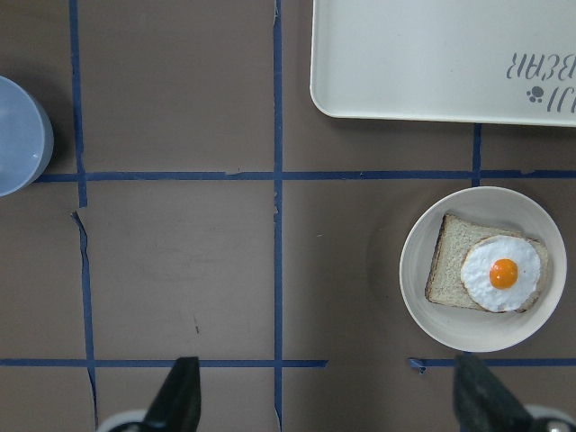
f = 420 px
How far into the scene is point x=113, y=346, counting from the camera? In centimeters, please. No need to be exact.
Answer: 53 cm
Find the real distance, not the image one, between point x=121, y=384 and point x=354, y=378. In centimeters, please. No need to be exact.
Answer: 30 cm
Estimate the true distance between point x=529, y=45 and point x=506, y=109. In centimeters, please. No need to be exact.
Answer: 8 cm
